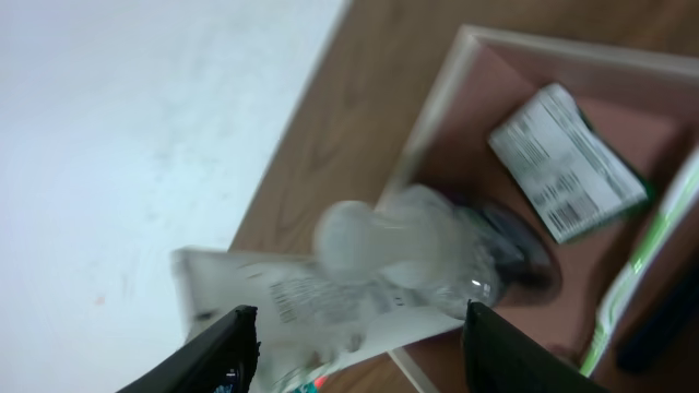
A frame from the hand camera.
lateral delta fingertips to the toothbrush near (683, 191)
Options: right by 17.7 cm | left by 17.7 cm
right by 17.7 cm
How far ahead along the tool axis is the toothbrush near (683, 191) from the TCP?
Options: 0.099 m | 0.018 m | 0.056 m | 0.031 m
0.099 m
